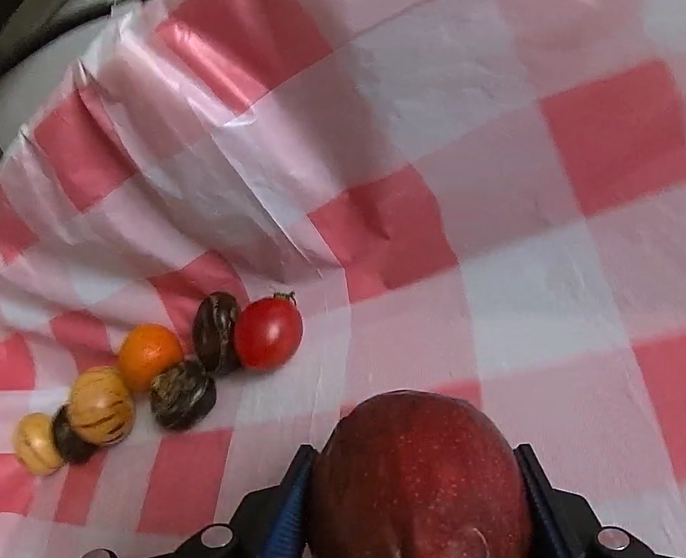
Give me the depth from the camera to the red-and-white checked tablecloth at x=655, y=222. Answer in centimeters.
13.3 centimeters, roughly.
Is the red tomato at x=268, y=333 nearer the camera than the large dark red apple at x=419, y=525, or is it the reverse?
The large dark red apple is closer.
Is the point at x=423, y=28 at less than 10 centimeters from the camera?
Nope
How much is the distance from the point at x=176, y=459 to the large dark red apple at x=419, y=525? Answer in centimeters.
My estimate is 16.3 centimeters.
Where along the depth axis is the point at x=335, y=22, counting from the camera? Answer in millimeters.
Around 131 millimeters.
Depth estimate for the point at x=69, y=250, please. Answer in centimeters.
Somewhere near 21.8 centimeters.
